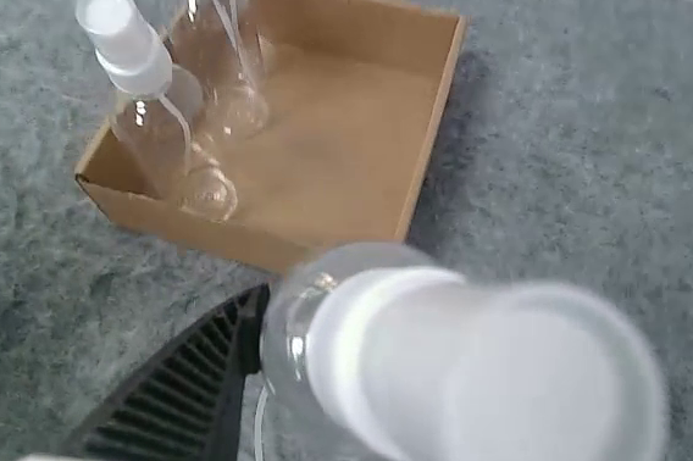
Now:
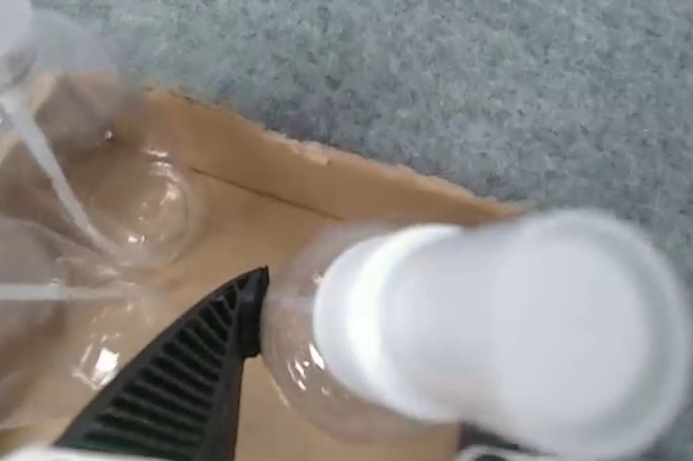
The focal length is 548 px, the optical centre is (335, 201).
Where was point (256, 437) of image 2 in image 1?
[319, 162]
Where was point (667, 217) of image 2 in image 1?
[540, 62]
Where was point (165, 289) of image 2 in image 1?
[267, 101]
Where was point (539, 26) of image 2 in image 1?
out of view
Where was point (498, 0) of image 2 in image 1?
out of view
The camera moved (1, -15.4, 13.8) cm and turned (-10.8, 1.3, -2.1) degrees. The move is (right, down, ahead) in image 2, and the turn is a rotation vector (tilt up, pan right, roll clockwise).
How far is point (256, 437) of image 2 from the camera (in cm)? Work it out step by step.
Match in image 1: (319, 162)
Lens distortion: small
Corrected for the turn = (319, 162) rotated by (10.8, -1.3, 2.1) degrees = (309, 55)
Disparity in y = 55 - 437 = -382 px
Pixels from centre = 55 - 201 = -146 px
Depth = (focal length * move down - pixels from centre * move ahead) / disparity = (548 * (-15.4) - (-146) * 13.8) / (-382) = (-8439.2 - (-2014.8)) / (-382) = -6424.4 / (-382) = 16.8 cm
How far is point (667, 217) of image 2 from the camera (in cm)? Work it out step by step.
Match in image 1: (540, 62)
Lens distortion: small
Corrected for the turn = (540, 62) rotated by (10.8, -1.3, 2.1) degrees = (546, -45)
Disparity in y = -45 - 217 = -262 px
Pixels from centre = -45 - 201 = -246 px
Depth = (focal length * move down - pixels from centre * move ahead) / disparity = (548 * (-15.4) - (-246) * 13.8) / (-262) = (-8439.2 - (-3394.8)) / (-262) = -5044.4 / (-262) = 19.3 cm
